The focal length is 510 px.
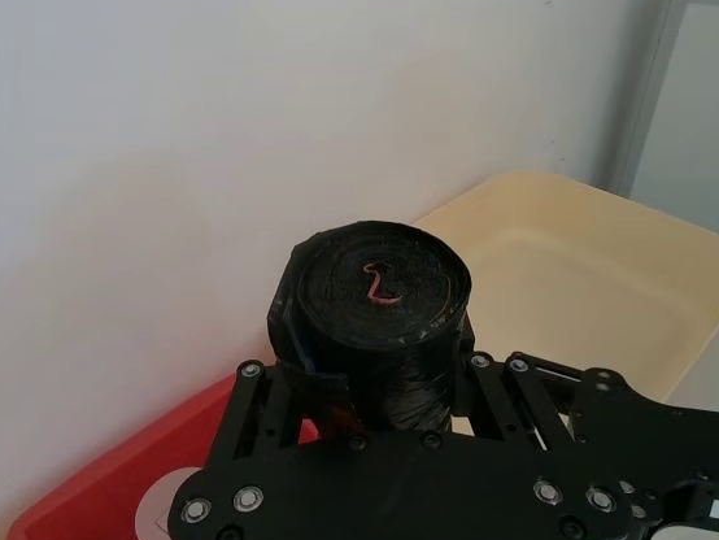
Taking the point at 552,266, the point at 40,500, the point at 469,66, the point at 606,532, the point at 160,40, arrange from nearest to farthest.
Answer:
the point at 606,532
the point at 160,40
the point at 40,500
the point at 469,66
the point at 552,266

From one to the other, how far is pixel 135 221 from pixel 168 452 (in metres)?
0.165

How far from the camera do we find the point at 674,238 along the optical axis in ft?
1.762

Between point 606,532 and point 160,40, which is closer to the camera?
point 606,532

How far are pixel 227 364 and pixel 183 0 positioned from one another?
255 mm

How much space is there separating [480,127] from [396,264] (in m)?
0.478

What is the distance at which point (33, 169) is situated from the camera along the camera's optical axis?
25.4cm

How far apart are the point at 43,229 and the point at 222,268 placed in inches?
4.85

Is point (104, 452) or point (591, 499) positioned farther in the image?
point (104, 452)

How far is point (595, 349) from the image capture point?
0.501 m

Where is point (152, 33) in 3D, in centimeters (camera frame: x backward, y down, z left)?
(-27.5, -12.7, 11.1)

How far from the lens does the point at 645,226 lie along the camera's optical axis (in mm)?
552

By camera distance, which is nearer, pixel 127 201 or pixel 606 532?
pixel 606 532

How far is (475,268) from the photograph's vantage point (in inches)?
23.10

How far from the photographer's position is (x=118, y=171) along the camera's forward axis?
28.7 centimetres

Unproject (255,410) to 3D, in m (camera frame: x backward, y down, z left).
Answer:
(-0.144, 0.040, 0.030)

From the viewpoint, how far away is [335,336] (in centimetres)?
12.2

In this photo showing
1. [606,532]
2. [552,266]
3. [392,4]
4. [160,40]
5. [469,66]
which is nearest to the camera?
[606,532]

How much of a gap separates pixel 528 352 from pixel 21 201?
428mm

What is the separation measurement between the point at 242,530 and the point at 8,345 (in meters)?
0.236

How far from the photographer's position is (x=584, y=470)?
0.364 ft

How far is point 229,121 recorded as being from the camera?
330 mm

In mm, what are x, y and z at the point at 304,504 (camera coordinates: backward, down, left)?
(-109, 50, 12)
